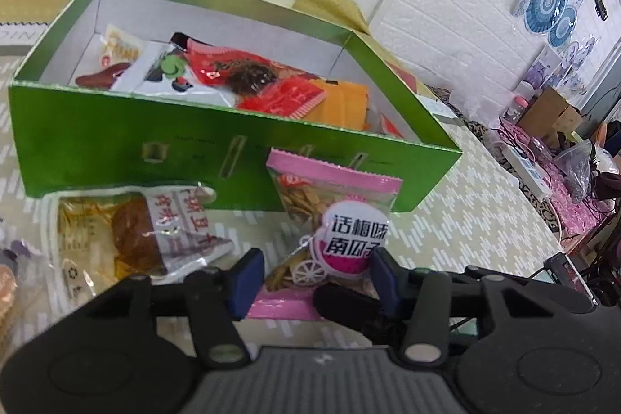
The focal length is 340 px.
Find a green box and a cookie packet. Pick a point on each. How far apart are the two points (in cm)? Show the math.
Green box: pixel (77, 137), depth ≈ 11.5 cm
Cookie packet: pixel (339, 209), depth ≈ 15.3 cm
Gap in the image plane ≈ 11.8 cm
Depth gap = 15.3 - 11.5 = 3.8 cm
Total distance = √(gap in the image plane² + depth gap²) = √(11.8² + 3.8²) = 12.4 cm
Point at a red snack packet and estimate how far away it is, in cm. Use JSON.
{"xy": [292, 97], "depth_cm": 19.8}
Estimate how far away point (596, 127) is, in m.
2.21
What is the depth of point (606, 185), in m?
1.23
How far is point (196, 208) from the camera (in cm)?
14.6
